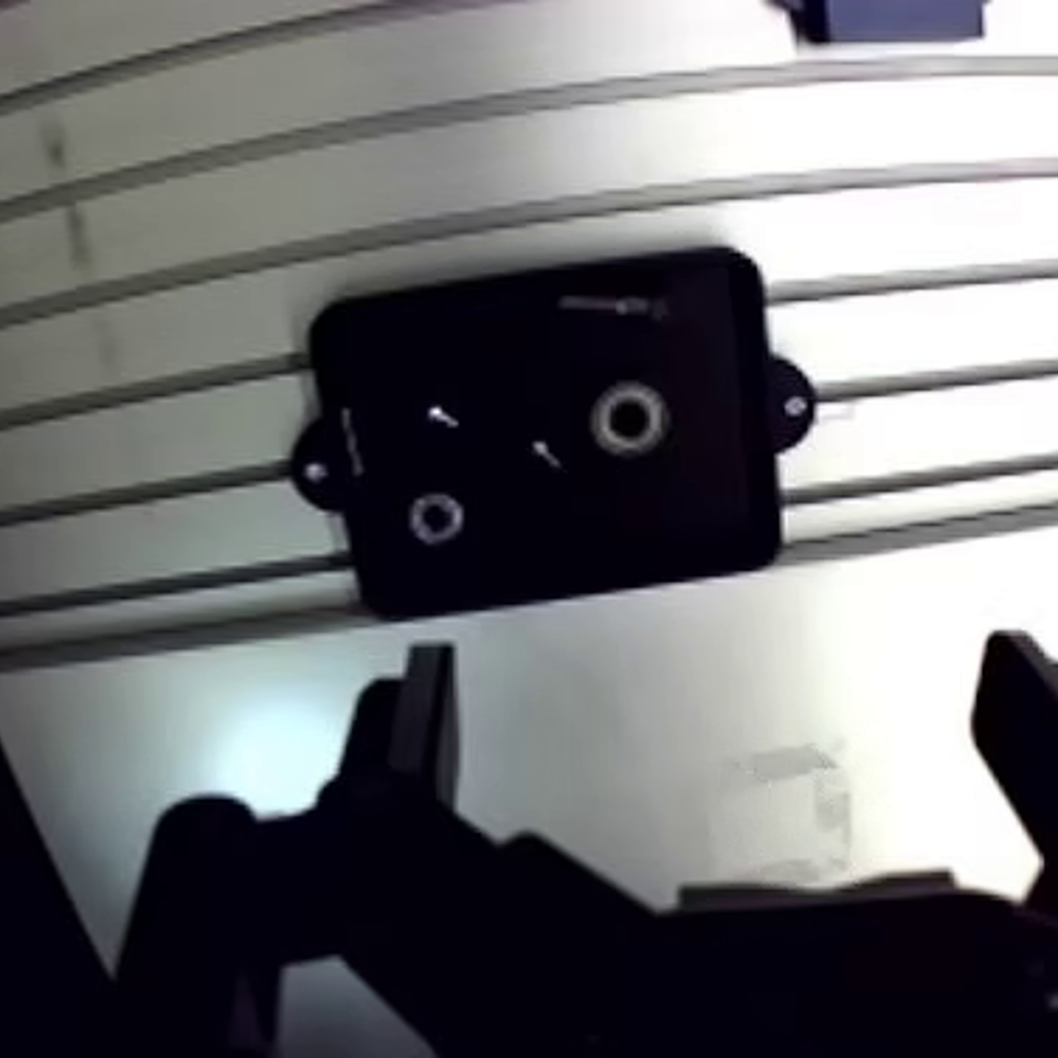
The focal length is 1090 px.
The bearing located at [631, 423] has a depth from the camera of 48.3 centimetres.
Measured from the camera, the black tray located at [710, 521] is 50.0 centimetres away.
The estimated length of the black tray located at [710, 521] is 24.3 centimetres.
